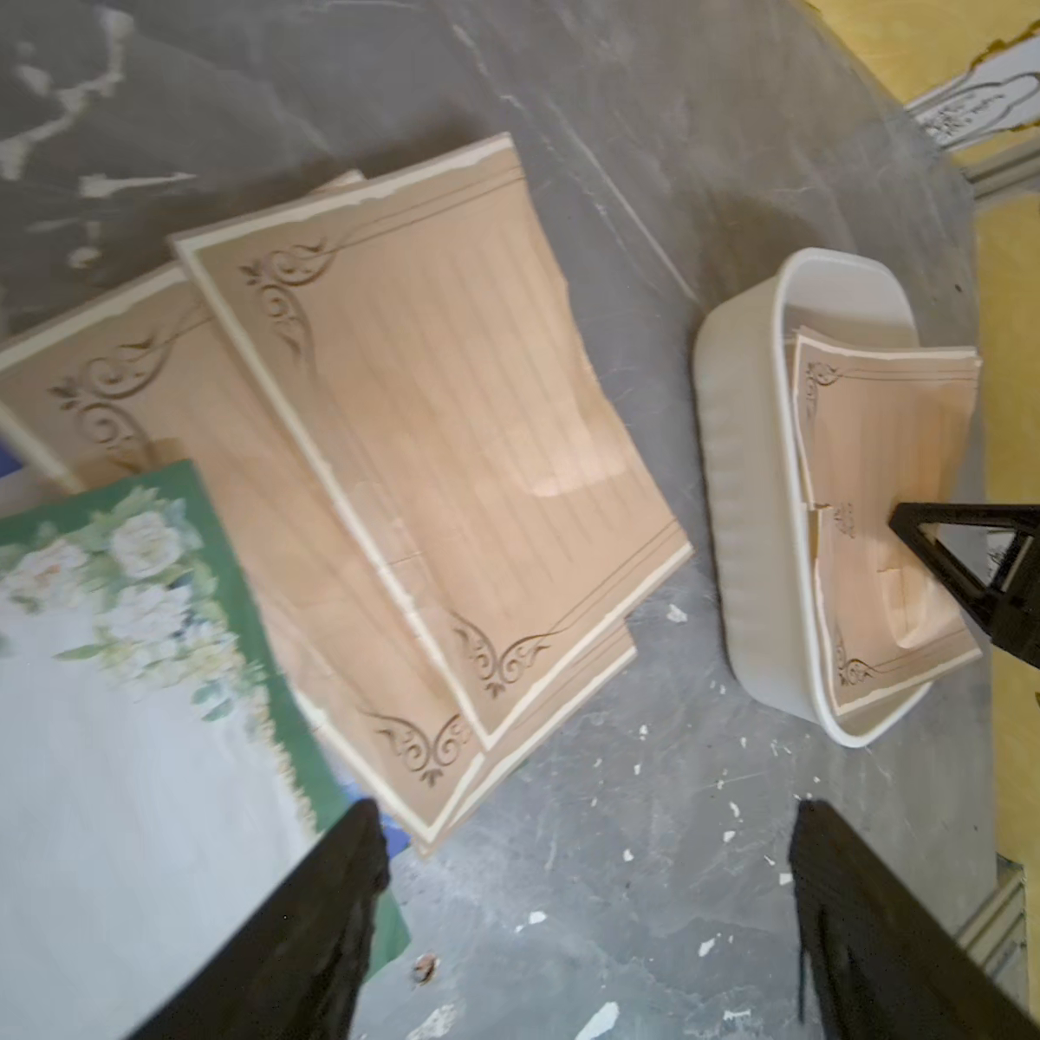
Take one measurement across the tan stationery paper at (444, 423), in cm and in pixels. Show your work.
True size ≈ 11.7 cm
Edge pixels: (328, 495), (580, 341)
Size in the image = √((580 - 328)² + (495 - 341)²) = 295 px
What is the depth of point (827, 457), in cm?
29.0
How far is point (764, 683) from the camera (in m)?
0.31
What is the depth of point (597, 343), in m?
0.29
